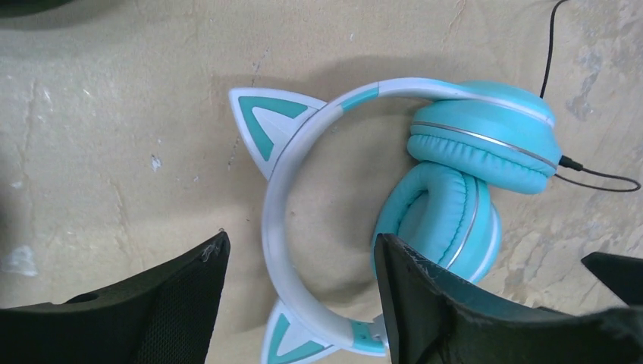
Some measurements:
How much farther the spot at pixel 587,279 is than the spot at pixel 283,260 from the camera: 6 inches.
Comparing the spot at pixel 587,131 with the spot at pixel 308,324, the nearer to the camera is the spot at pixel 308,324.
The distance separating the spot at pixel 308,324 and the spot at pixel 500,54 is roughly 9 inches.
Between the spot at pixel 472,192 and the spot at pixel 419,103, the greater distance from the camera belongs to the spot at pixel 419,103.
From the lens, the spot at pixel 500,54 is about 10 inches away.
